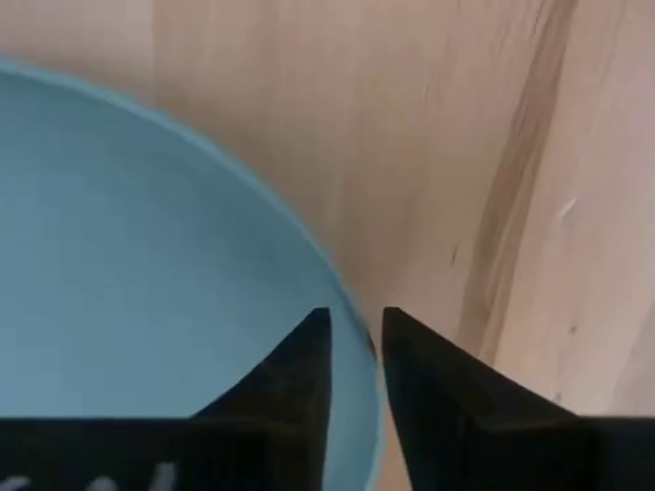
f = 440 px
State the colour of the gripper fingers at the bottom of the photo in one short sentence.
The gripper fingers are black.
Estimate the camera's range to the light blue plate @ x=90, y=259. Use inches. Number only.
4.5
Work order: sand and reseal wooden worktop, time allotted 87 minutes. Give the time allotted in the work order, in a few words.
87 minutes
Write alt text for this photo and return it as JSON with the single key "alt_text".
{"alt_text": "A gripper at the rim of a light blue plate on a wooden surface."}
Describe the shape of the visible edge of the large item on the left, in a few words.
A smooth, rounded curve.
